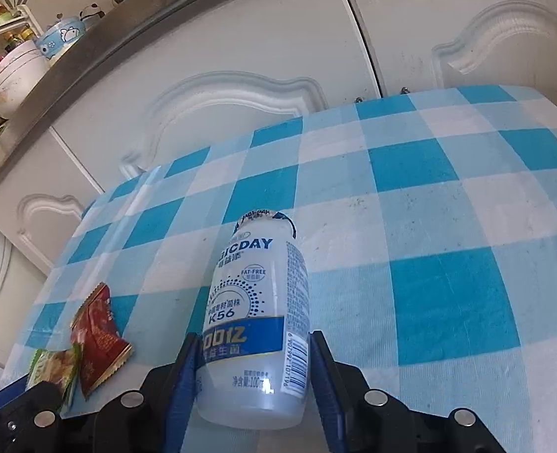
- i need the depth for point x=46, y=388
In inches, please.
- 4.6 inches.
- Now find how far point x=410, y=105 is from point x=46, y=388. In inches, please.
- Looks like 14.2 inches.
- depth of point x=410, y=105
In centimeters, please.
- Close to 26.0 centimeters.
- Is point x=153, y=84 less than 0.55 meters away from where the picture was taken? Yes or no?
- yes
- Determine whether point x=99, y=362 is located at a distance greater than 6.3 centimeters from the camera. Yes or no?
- yes
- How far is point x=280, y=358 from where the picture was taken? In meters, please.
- Somewhere near 0.090 meters.
